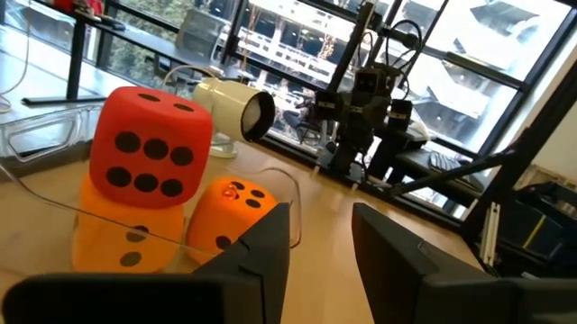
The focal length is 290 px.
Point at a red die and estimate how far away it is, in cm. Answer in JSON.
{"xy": [151, 145], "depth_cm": 21.8}
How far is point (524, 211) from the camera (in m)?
0.78
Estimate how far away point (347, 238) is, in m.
0.51
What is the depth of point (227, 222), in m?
0.31
